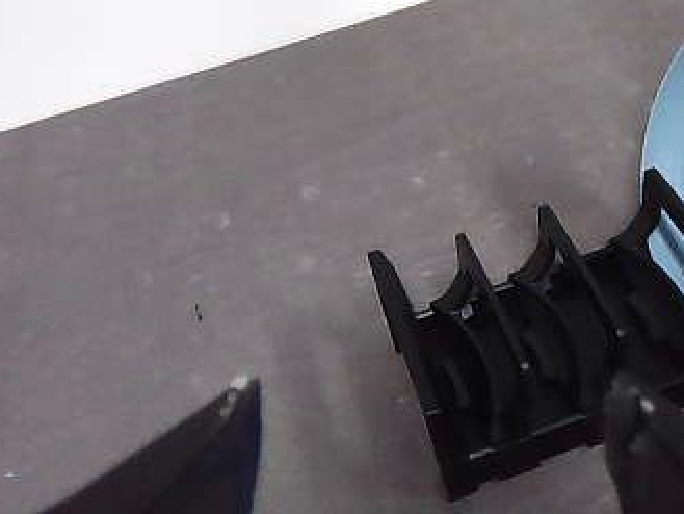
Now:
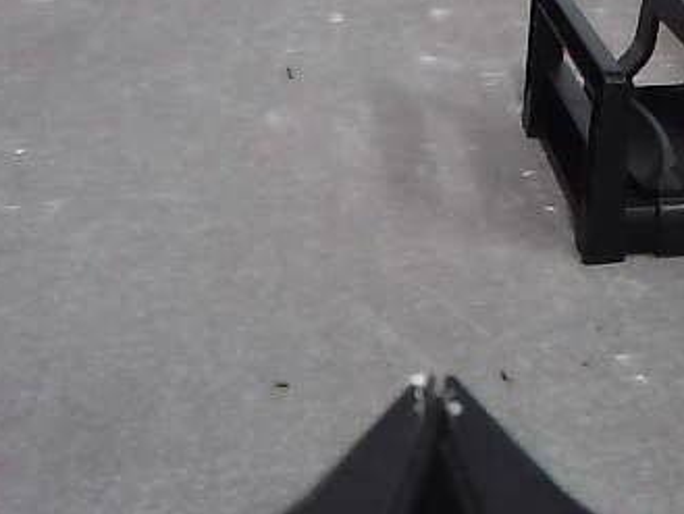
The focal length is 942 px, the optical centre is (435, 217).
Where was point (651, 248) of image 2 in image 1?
[496, 471]
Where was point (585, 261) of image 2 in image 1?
[450, 497]
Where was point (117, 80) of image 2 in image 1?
[62, 360]
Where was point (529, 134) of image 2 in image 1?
[397, 351]
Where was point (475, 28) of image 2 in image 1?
[340, 207]
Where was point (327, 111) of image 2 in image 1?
[237, 358]
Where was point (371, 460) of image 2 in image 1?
on the gripper
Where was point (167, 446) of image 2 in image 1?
out of view
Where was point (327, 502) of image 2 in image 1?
on the gripper
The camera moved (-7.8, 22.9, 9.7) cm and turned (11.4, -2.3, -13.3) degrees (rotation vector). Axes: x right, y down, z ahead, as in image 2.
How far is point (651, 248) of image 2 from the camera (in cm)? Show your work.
In image 1: (496, 471)
Lens distortion: small
Corrected for the turn = (496, 471) rotated by (-11.4, 2.3, 13.3) degrees = (452, 698)
Parallax in y = 698 - 248 = 450 px
Pixels from centre = 698 - 217 = 481 px
Depth = (focal length * move down - pixels from centre * move ahead) / parallax = (942 * 22.9 - 481 * 9.7) / 450 = (21571.8 - 4665.7) / 450 = 16906.1 / 450 = 37.6 cm
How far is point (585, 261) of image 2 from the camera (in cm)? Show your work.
In image 1: (450, 497)
Lens distortion: small
Corrected for the turn = (450, 497) rotated by (-11.4, 2.3, 13.3) degrees = (397, 715)
Parallax in y = 715 - 261 = 454 px
Pixels from centre = 715 - 217 = 498 px
Depth = (focal length * move down - pixels from centre * move ahead) / parallax = (942 * 22.9 - 498 * 9.7) / 454 = (21571.8 - 4830.6) / 454 = 16741.2 / 454 = 36.9 cm
